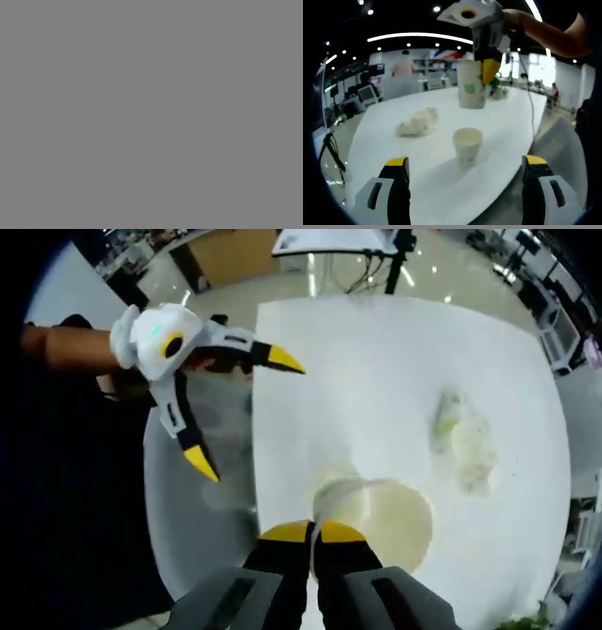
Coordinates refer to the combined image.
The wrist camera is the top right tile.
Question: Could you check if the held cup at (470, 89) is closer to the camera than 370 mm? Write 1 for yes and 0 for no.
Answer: 1

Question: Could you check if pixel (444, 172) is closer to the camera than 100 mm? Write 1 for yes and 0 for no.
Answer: 0

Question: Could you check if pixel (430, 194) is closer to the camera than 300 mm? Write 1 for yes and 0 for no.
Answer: 1

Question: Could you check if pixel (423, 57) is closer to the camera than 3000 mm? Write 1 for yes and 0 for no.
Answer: 0

